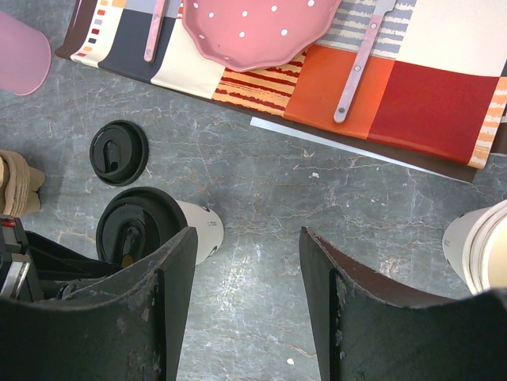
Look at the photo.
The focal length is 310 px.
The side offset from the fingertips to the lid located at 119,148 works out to 0.169 m left.
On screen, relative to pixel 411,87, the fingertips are lower.
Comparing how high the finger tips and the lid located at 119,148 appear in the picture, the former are lower.
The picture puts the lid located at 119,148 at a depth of 0.400 m.
